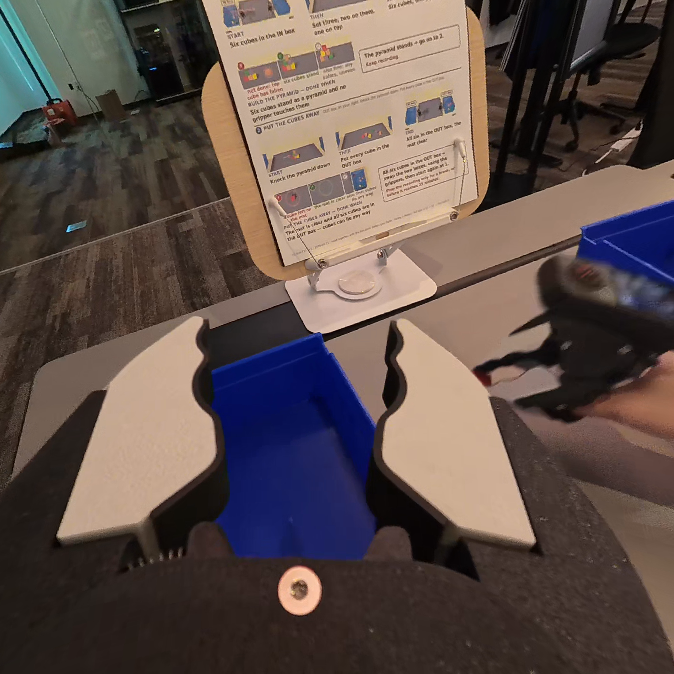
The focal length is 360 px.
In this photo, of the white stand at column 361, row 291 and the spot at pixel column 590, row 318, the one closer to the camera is the spot at pixel column 590, row 318.
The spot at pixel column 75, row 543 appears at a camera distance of 5 centimetres.
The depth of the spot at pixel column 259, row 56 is 36 centimetres.
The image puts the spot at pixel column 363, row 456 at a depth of 37 centimetres.
